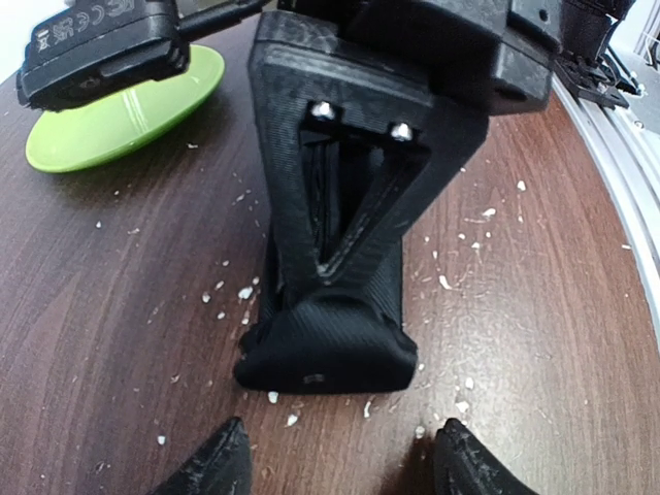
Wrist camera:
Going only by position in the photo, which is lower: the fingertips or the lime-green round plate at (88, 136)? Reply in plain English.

In the photo, the fingertips appear lower than the lime-green round plate at (88, 136).

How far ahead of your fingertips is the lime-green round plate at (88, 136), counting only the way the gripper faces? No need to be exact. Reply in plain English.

Estimated 137 mm.

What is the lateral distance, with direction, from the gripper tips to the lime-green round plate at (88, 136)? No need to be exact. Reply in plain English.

For the lime-green round plate at (88, 136): 173 mm left.

